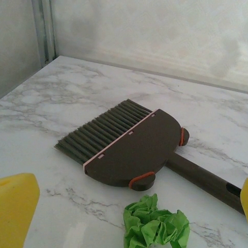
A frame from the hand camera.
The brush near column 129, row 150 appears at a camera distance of 9.4 inches.
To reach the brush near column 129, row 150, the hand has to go left.
